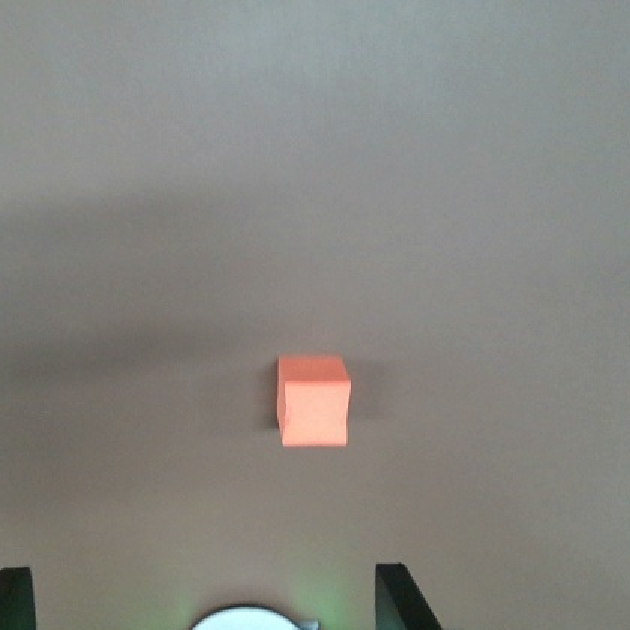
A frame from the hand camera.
Tell me whether the orange block is left or right of the end effector. Answer: right
How far to go forward till I'm level with the orange block, in mm? Answer: 343 mm
